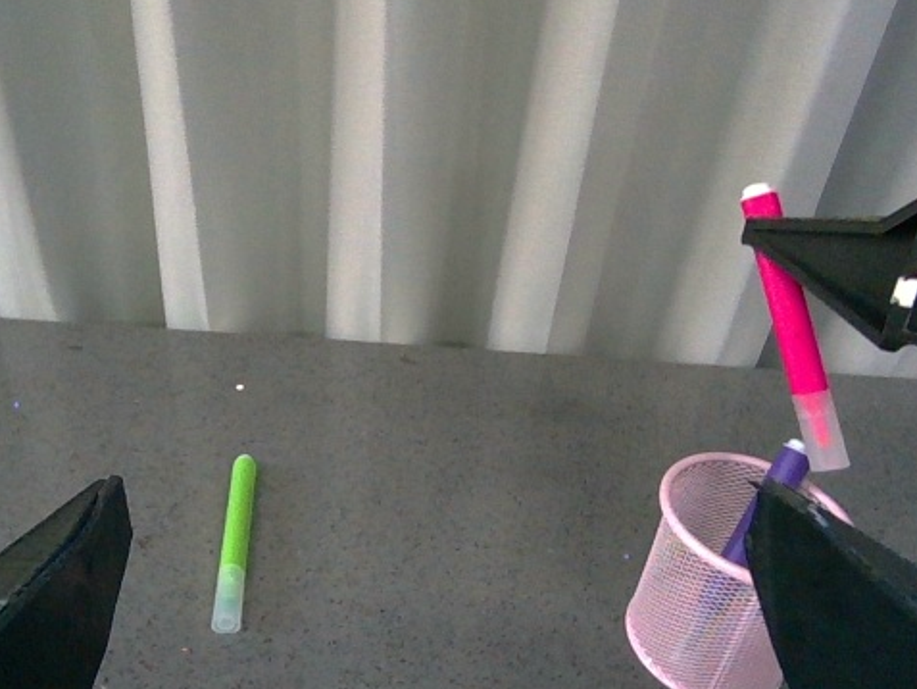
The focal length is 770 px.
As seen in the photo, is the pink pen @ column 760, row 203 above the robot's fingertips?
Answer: yes
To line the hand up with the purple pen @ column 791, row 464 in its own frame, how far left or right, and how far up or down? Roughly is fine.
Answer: 20 centimetres to the right / 17 centimetres down
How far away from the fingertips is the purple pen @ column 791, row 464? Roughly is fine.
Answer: approximately 34 centimetres
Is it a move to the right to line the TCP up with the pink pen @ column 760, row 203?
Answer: yes
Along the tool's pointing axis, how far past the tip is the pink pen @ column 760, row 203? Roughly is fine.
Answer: approximately 23 centimetres
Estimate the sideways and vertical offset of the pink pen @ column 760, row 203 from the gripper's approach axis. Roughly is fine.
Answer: 16 centimetres to the right / 4 centimetres down
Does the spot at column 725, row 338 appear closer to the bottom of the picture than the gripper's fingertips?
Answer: no
